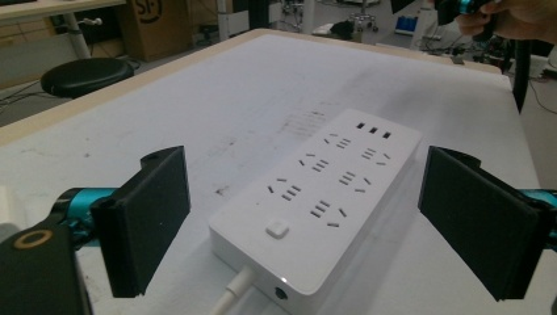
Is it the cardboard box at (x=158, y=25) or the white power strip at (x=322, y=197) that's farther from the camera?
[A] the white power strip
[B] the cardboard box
B
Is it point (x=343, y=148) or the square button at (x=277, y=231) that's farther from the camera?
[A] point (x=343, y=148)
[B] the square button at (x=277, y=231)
A
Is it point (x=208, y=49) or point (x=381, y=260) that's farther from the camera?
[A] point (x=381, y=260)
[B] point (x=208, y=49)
B
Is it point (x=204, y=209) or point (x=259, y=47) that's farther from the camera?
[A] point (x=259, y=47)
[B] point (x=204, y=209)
A
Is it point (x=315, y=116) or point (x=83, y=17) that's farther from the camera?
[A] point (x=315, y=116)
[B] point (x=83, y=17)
B
